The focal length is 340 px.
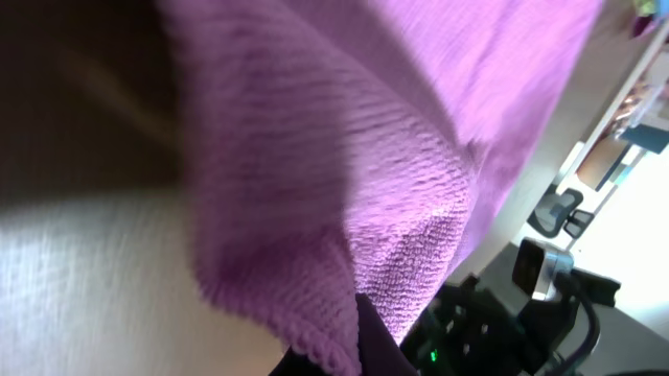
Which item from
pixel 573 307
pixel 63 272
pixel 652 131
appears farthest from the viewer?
pixel 652 131

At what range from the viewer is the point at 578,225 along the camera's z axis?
316.0 centimetres

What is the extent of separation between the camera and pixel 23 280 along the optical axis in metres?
0.067

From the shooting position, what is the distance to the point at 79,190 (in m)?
0.065

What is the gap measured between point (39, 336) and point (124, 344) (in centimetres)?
2.3

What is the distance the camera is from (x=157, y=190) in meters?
0.077

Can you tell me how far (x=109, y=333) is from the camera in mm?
89

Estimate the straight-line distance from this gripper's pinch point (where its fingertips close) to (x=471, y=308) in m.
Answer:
0.210

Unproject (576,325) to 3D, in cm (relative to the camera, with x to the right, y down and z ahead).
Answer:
(17.7, 10.1, 24.9)

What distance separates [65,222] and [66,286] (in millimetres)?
17

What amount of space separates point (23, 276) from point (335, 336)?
0.064 m

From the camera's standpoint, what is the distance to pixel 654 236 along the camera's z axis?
283.6cm

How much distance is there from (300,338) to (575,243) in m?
3.933

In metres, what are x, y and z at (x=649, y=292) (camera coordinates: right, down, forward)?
(2.747, 0.919, 2.959)

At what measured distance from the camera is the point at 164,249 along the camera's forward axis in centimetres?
8.8

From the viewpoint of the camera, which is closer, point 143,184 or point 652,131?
point 143,184

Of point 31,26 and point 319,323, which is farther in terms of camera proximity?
point 319,323

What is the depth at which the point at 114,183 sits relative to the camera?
69mm

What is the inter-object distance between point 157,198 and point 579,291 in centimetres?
29.3

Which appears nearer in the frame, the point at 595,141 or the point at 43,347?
the point at 43,347

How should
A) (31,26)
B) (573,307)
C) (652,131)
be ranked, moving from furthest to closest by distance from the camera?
(652,131), (573,307), (31,26)

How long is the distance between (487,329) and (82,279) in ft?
0.880

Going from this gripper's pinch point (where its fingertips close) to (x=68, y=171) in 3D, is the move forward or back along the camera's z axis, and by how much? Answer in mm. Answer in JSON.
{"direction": "back", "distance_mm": 33}

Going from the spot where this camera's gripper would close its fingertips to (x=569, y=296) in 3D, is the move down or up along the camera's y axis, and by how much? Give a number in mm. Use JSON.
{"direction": "down", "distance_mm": 47}

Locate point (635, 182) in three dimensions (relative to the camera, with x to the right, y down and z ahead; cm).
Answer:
(249.6, -5.4, 281.8)

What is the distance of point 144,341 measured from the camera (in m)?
0.100

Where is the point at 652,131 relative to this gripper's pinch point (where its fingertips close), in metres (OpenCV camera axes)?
(1.169, -0.247, 1.150)
